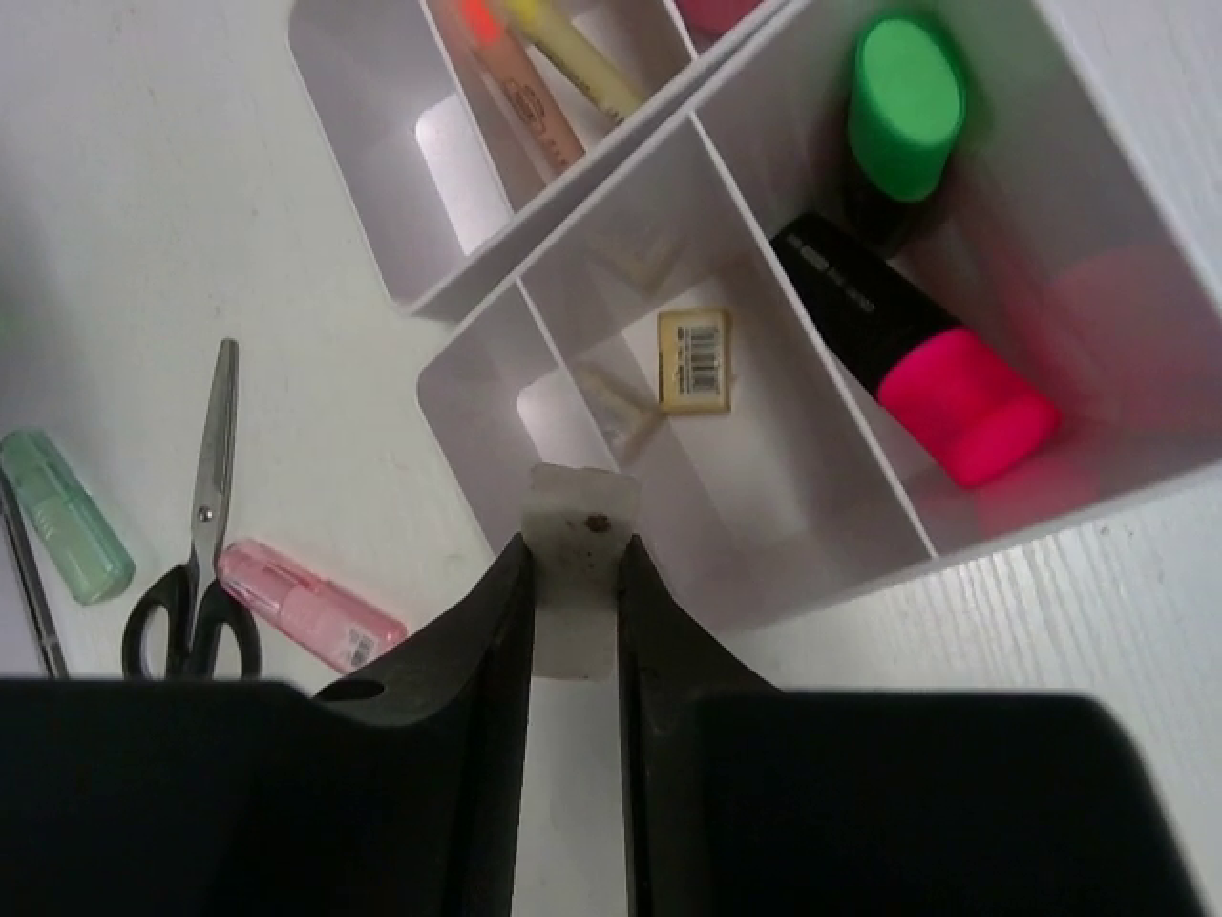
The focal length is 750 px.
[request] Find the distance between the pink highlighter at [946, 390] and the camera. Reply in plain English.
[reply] Approximately 172 millimetres.
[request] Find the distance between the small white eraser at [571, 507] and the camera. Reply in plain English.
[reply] Approximately 127 millimetres.
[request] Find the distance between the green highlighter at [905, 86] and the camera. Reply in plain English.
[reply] Approximately 133 millimetres.
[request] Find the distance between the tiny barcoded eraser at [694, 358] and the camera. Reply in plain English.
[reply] Approximately 238 millimetres.
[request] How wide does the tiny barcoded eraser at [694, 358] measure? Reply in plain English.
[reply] The tiny barcoded eraser at [694, 358]: about 23 millimetres.
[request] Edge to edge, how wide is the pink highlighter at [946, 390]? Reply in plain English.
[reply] I'd estimate 27 millimetres.
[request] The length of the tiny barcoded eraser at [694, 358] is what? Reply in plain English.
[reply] Maybe 34 millimetres.
